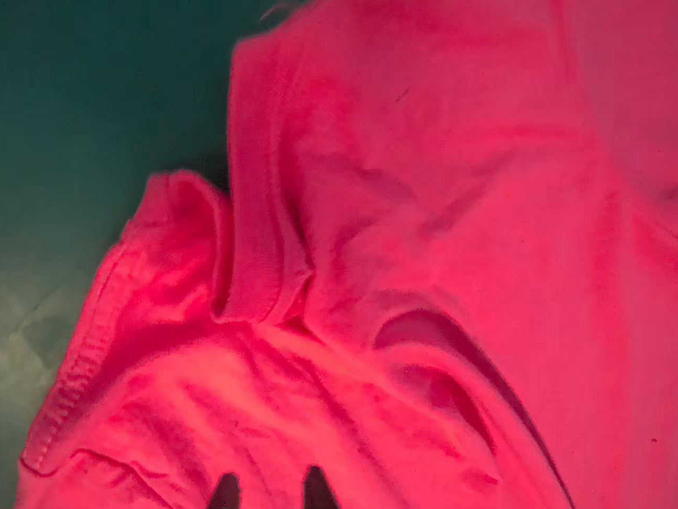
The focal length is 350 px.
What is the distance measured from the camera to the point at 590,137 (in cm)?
21.0

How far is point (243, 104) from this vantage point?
13.6 centimetres

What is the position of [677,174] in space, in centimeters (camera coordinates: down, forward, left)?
(-4.2, 24.1, -18.6)

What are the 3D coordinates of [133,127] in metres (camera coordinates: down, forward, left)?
(-0.046, 0.125, 0.079)

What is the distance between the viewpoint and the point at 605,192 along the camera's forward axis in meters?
0.225

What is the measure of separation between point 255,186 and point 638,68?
207mm

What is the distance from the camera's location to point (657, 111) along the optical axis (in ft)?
0.744

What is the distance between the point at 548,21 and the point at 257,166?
0.482 feet

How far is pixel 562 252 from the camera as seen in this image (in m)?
0.223

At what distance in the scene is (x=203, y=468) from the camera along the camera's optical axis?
0.153 metres

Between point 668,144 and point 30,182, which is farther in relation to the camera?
point 668,144

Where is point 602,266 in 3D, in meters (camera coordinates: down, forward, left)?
(0.007, 0.239, -0.149)

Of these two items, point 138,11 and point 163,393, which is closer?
point 138,11

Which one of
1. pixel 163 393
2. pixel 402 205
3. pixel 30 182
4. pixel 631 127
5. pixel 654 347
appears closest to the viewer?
pixel 30 182

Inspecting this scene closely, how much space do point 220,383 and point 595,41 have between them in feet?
0.760

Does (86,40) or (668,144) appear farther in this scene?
(668,144)

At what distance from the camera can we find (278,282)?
0.145 metres

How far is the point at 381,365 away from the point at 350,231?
0.204 ft

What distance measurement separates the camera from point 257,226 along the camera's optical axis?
140 millimetres

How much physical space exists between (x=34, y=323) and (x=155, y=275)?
53 mm

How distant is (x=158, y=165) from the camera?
13.2 centimetres

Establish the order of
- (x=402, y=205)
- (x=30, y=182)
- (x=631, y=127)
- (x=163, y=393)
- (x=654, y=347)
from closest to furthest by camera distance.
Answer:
1. (x=30, y=182)
2. (x=163, y=393)
3. (x=402, y=205)
4. (x=631, y=127)
5. (x=654, y=347)

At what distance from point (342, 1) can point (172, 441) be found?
18.8 cm
